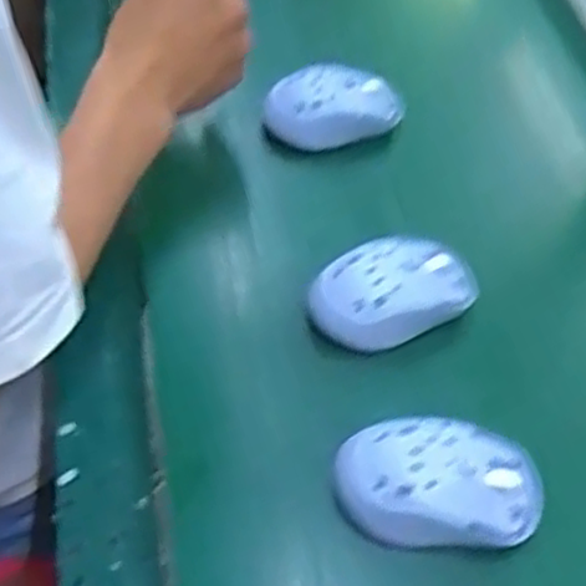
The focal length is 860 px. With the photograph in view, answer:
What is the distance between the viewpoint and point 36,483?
0.619 m

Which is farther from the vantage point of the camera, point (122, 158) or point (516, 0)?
point (516, 0)

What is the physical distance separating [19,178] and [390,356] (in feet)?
0.831

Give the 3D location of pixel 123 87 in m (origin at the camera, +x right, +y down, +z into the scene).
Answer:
(-0.098, -0.119, 0.498)

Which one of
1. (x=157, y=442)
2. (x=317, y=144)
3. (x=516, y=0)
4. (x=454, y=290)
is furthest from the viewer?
(x=516, y=0)

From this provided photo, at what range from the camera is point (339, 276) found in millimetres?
506

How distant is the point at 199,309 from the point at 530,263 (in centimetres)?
38.4

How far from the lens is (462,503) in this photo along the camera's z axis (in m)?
0.417

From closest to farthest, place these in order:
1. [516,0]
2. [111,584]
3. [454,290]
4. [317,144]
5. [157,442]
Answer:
[111,584]
[157,442]
[454,290]
[317,144]
[516,0]

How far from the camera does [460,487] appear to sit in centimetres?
41.8

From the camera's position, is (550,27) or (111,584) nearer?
(111,584)

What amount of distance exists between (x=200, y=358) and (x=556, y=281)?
0.401 meters

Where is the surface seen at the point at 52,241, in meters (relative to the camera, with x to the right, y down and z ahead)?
(-0.109, -0.023, 0.389)

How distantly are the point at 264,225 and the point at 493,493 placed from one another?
0.241 metres

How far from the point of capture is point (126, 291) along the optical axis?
1.730ft

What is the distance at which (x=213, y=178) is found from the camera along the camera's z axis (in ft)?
2.003

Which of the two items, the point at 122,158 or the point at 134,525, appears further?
the point at 122,158

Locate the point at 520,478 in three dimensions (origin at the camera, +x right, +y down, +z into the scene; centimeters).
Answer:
(11.5, 9.4, 43.6)

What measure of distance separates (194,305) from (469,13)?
404 millimetres

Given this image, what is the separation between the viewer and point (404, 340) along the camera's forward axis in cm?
51.0

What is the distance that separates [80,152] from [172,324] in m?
0.119

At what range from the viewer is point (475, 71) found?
0.766 m

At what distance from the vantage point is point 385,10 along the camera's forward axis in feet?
2.433
